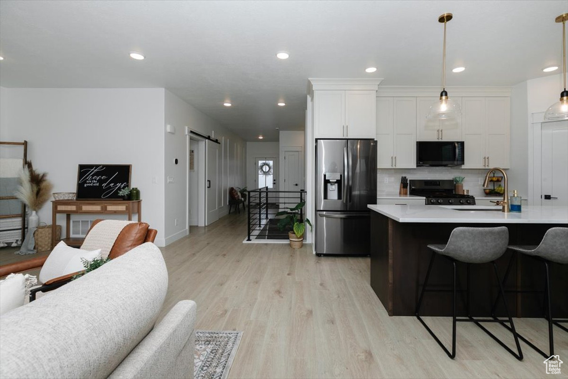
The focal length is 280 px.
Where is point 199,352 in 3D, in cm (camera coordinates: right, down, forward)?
(-56, 108, 188)

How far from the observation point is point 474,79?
4.28 meters

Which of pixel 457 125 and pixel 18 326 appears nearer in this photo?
pixel 18 326

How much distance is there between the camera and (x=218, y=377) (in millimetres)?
1655

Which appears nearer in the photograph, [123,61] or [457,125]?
[123,61]

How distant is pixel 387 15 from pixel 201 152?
5.05 m

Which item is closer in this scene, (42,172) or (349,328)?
(349,328)

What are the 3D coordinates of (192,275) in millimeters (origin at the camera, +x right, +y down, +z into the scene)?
(-1089, 1026, 3385)

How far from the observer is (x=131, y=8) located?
8.31 ft

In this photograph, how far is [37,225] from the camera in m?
4.56

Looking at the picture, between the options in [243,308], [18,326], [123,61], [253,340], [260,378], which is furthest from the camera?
[123,61]

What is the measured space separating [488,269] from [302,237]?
287 centimetres

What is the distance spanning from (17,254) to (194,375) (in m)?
4.33

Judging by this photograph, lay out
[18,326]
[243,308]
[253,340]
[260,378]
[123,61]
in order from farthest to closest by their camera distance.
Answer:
[123,61]
[243,308]
[253,340]
[260,378]
[18,326]

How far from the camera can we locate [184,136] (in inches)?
219

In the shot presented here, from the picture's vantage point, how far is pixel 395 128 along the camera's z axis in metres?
4.80

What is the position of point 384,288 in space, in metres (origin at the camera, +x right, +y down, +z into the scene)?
(0.92, 0.90, 2.58)

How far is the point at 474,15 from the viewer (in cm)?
262

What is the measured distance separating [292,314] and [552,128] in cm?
462

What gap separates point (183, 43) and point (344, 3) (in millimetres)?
1789

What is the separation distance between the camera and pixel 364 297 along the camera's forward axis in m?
2.81

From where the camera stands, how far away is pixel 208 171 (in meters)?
6.96

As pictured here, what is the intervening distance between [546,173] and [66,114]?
7.61 m
